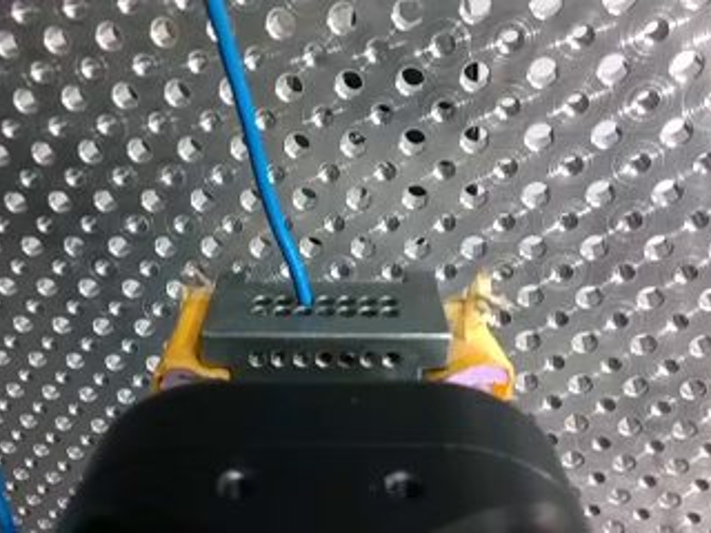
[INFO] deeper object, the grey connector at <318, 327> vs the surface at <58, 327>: The surface at <58, 327>
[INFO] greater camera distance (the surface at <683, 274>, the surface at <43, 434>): The surface at <43, 434>
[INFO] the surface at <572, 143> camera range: 9 inches
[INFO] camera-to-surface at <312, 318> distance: 5 inches
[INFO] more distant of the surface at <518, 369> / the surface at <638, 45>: The surface at <518, 369>
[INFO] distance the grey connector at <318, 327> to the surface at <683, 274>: 7 inches
